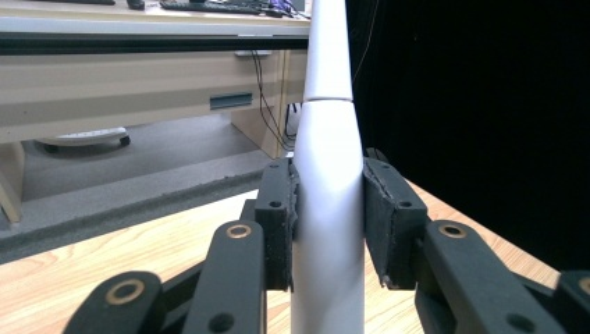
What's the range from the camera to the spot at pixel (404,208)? That's 7.5 centimeters.
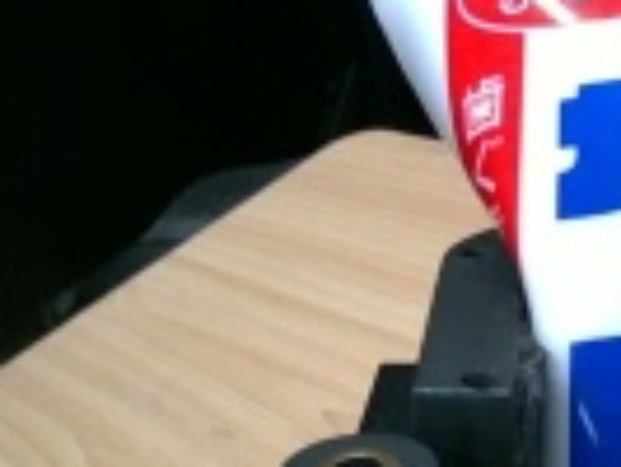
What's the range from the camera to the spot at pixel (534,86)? That's 8.4 centimeters.
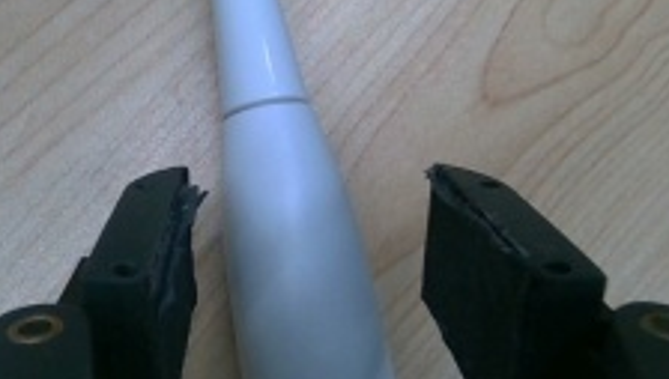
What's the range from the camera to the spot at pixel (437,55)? That's 13.6 centimeters.
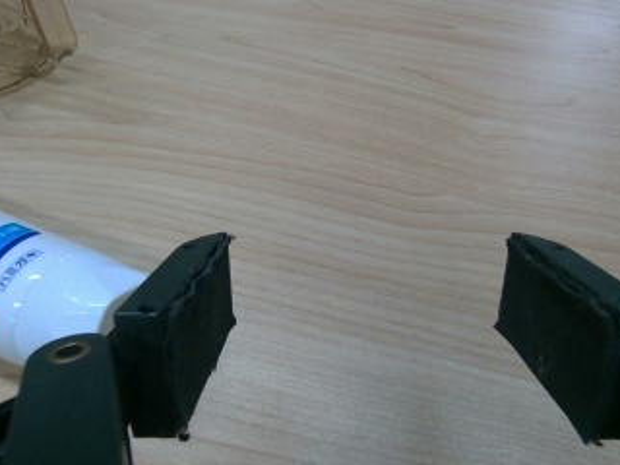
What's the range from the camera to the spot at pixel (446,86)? That's 23.8 centimeters.
